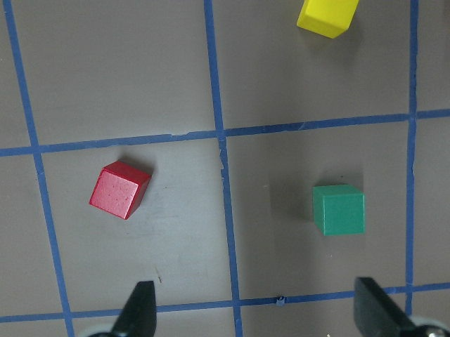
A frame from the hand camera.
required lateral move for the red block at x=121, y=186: left
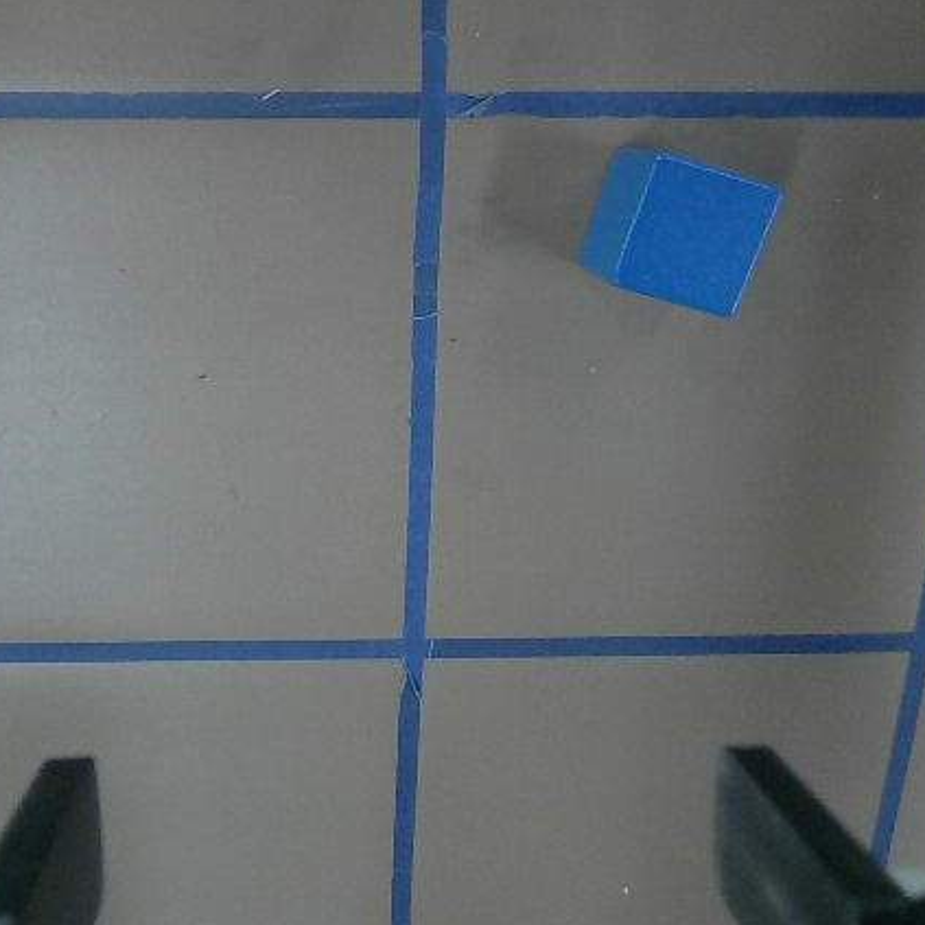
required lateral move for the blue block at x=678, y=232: right
